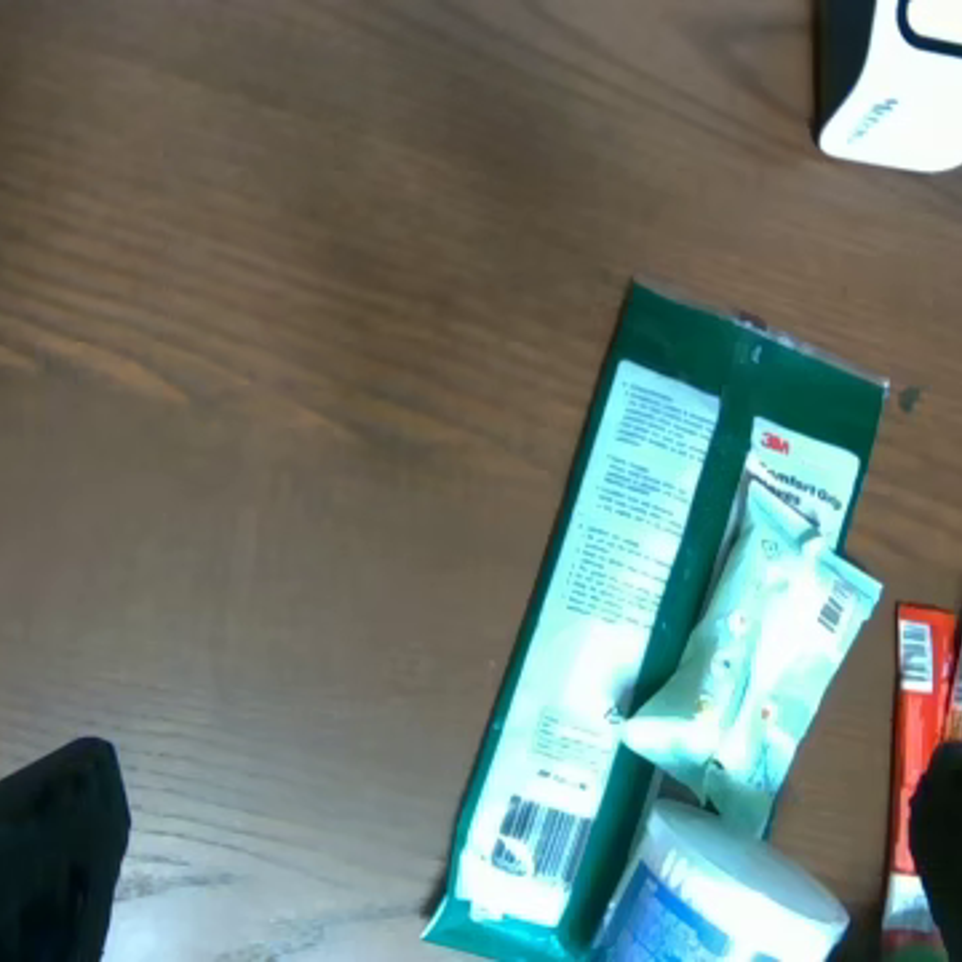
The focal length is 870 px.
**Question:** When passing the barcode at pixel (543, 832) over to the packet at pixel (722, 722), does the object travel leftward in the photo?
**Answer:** no

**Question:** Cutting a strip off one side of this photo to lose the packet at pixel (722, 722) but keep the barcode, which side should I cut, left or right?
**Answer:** right

